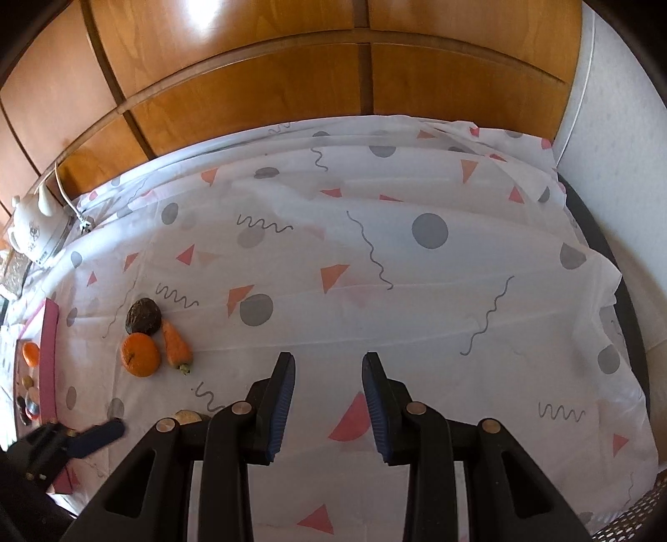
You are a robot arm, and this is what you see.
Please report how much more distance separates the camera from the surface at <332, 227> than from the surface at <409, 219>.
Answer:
about 3.7 centimeters
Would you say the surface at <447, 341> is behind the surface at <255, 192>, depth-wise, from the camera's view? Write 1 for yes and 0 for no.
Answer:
0
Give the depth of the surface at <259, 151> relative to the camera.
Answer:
about 30.7 centimeters
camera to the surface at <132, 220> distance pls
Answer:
about 27.8 centimeters
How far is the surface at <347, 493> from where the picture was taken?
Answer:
about 13.1 centimeters
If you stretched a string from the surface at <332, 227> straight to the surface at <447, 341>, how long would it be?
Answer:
about 14.3 centimeters
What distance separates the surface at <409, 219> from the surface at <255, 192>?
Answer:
about 17.1 centimeters
